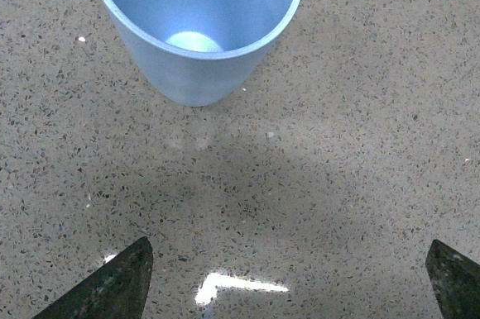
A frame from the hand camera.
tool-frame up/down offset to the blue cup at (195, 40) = 0.044 metres up.
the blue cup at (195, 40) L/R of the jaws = Left.
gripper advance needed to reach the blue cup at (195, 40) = 0.160 metres.
